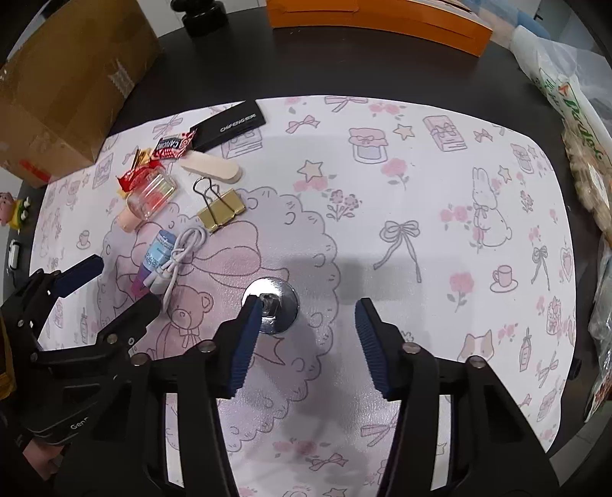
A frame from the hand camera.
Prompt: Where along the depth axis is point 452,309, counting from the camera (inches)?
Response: 5.6 in.

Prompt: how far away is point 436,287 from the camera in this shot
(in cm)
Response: 14.7 cm.

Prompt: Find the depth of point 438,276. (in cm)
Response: 14.8 cm.

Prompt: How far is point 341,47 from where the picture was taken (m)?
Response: 0.215 m.

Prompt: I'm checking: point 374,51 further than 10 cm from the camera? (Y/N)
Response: Y.

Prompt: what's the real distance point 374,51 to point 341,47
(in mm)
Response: 42 mm.

